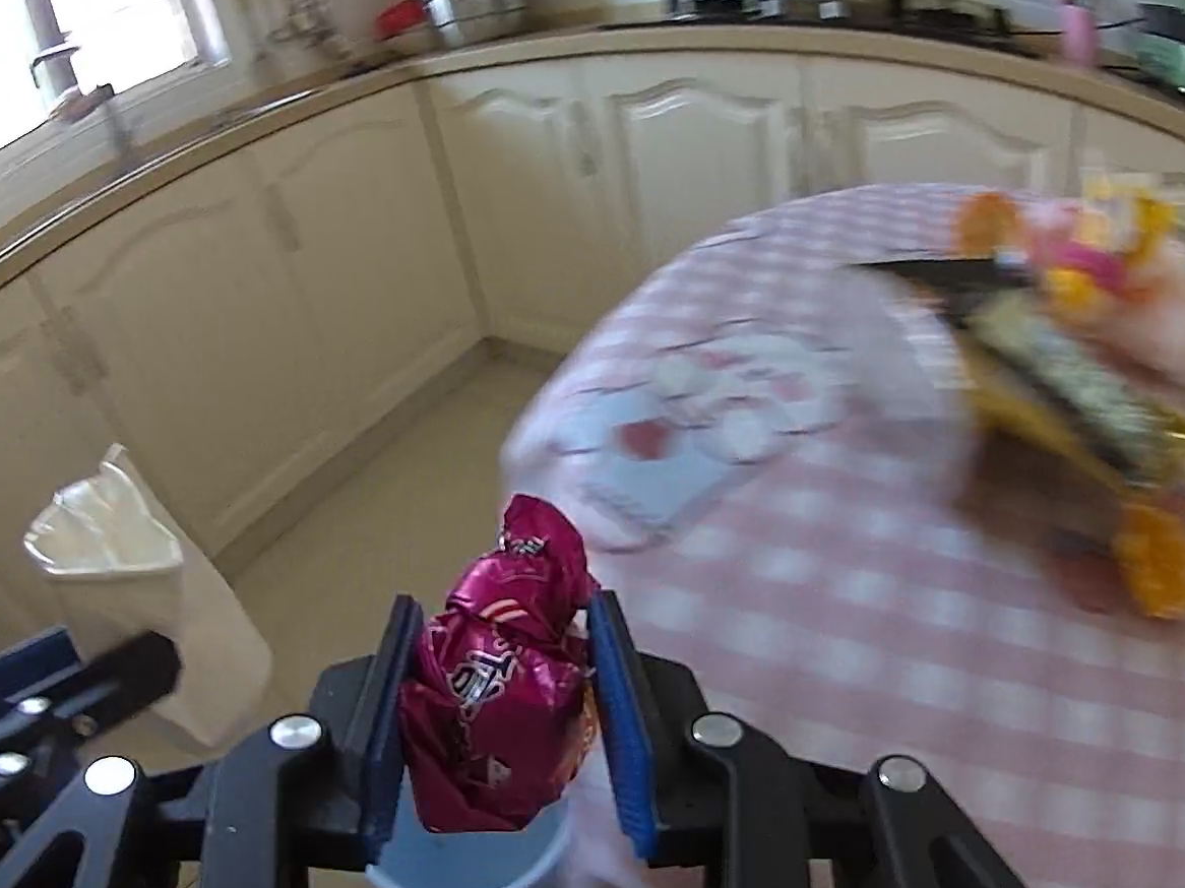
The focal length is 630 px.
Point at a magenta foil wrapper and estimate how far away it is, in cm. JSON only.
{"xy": [492, 700], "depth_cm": 9.4}
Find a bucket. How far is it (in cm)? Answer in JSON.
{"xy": [463, 866], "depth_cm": 68.0}
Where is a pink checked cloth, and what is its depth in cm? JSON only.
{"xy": [813, 631], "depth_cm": 13.9}
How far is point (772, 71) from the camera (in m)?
0.716
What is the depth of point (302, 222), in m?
1.077
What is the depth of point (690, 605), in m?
0.156
